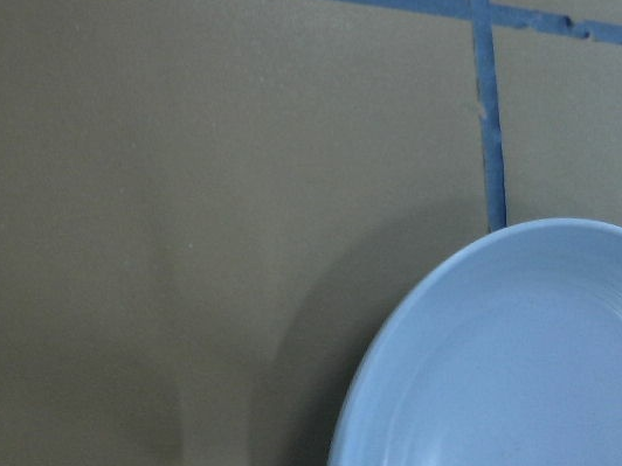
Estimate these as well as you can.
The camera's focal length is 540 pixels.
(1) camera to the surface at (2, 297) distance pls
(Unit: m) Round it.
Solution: 0.16 metres
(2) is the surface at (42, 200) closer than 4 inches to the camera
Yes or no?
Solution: no
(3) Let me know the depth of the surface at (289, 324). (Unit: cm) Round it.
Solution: 19 centimetres
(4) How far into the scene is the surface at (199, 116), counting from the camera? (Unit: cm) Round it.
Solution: 19 centimetres
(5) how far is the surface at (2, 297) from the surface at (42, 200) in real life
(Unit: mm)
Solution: 31 millimetres
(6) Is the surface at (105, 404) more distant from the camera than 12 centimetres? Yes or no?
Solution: yes
